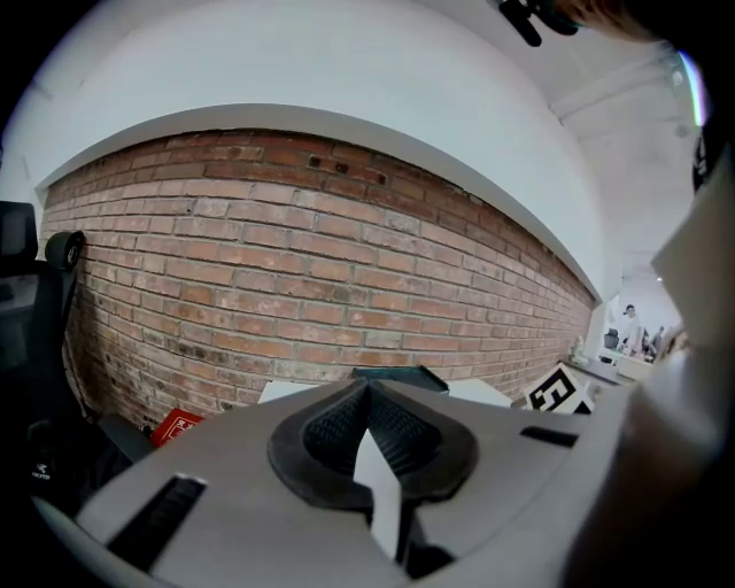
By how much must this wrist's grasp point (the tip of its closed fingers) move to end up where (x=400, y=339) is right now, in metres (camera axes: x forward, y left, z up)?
(0.411, -0.092, -0.087)

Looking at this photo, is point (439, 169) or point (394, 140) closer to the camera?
point (394, 140)

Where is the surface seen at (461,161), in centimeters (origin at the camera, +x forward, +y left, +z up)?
(35.9, -24.6, 35.1)

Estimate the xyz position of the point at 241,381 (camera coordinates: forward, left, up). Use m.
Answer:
(0.417, 0.375, -0.262)

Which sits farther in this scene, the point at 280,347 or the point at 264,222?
the point at 280,347

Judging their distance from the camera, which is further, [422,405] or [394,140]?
[394,140]

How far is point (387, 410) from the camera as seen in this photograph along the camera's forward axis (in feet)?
0.262

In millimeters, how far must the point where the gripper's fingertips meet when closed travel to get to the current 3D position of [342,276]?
372

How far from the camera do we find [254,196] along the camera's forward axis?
0.380 metres

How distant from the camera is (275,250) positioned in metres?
0.411

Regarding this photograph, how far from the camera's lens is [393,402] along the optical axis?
3.00 inches

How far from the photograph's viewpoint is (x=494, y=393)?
1.751 ft

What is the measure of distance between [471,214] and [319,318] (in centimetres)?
62.8

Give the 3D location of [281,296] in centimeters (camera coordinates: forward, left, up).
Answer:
(42.8, 22.6, -0.7)

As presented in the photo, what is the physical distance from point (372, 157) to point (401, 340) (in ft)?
1.857

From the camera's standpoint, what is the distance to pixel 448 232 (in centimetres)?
52.8

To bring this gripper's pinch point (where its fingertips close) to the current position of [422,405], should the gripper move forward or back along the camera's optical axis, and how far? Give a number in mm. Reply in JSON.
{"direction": "back", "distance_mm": 42}

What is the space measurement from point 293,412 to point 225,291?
0.481 metres

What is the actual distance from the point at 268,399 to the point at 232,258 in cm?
37.3

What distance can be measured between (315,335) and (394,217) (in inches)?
15.95

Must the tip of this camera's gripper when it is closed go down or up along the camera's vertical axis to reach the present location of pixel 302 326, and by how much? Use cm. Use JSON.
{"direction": "down", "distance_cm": 3.5}

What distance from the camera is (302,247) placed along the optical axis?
425 mm

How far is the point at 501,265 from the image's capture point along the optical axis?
2.003ft

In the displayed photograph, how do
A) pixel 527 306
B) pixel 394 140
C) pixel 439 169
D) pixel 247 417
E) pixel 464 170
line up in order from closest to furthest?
pixel 247 417 < pixel 394 140 < pixel 464 170 < pixel 439 169 < pixel 527 306

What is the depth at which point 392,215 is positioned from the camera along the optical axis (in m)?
0.476

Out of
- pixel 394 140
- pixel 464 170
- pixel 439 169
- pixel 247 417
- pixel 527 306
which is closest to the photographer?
pixel 247 417

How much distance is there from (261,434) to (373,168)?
0.585m
